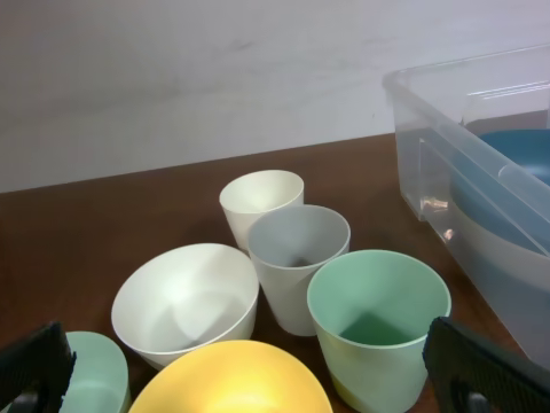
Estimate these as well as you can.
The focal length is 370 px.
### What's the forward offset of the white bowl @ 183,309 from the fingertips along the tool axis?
Close to 19.8 centimeters.

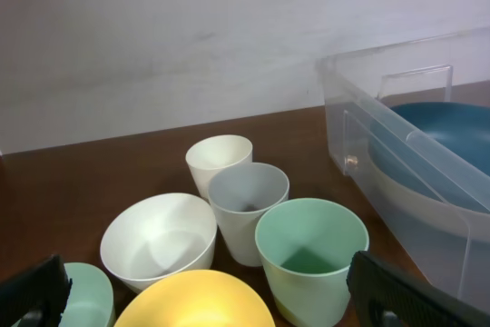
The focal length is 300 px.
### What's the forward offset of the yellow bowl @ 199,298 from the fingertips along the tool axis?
Close to 10.0 centimeters.

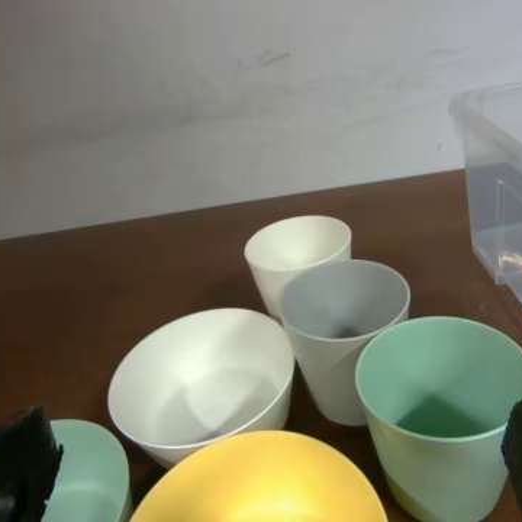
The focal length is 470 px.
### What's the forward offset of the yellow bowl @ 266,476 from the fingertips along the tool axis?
Close to 10.0 centimeters.

